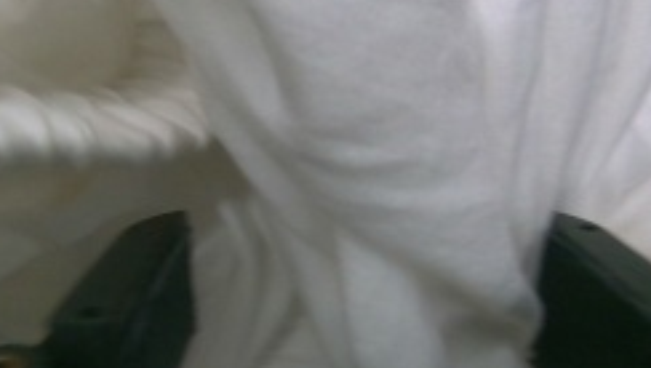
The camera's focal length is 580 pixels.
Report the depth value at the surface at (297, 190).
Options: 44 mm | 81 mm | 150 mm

81 mm

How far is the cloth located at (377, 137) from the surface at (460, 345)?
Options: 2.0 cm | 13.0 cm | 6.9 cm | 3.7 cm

3.7 cm

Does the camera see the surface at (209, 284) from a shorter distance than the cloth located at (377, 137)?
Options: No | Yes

No

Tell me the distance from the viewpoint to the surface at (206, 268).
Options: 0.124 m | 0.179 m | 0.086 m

0.124 m

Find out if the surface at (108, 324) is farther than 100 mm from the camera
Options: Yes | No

No

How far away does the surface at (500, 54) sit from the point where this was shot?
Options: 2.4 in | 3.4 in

3.4 in

